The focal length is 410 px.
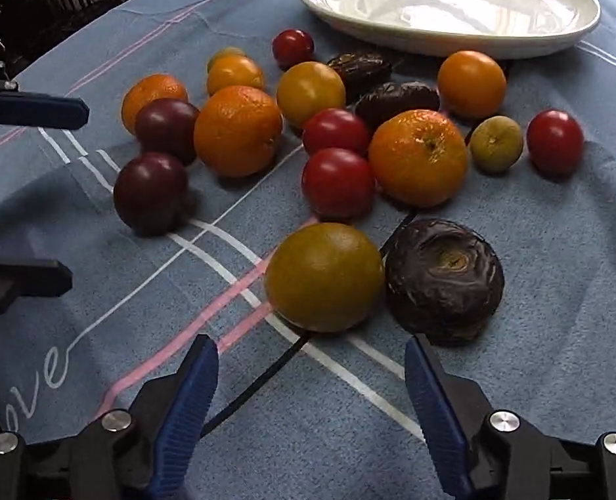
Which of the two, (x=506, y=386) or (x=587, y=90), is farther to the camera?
(x=587, y=90)

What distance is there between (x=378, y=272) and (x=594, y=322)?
9.0 centimetres

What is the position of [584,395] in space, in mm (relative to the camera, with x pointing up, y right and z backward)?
(-52, 97, -112)

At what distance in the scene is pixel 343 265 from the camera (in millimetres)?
125

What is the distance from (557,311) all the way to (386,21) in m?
0.25

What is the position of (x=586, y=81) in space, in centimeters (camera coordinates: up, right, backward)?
(11.4, 18.9, -20.8)

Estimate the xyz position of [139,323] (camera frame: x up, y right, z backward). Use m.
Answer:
(-0.030, -0.069, -0.153)

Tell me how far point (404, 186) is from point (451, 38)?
111 millimetres

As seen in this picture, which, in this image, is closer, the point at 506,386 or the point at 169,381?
the point at 169,381

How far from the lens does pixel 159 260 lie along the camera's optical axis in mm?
173

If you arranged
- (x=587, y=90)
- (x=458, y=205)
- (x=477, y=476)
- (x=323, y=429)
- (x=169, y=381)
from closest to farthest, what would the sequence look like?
(x=477, y=476) → (x=169, y=381) → (x=323, y=429) → (x=458, y=205) → (x=587, y=90)

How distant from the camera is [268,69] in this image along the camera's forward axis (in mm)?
263

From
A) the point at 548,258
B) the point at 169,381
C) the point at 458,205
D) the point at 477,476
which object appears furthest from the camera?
the point at 458,205

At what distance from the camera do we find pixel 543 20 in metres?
0.25

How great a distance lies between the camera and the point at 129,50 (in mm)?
339

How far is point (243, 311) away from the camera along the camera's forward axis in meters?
0.15

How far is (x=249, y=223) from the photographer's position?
179 mm

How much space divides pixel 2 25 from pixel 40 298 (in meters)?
3.95

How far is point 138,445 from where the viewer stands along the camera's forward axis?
7.0 centimetres

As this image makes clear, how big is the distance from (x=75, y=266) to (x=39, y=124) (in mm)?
77

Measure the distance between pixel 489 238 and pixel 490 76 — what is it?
89 mm

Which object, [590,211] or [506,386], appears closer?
[506,386]

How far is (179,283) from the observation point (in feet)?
0.54
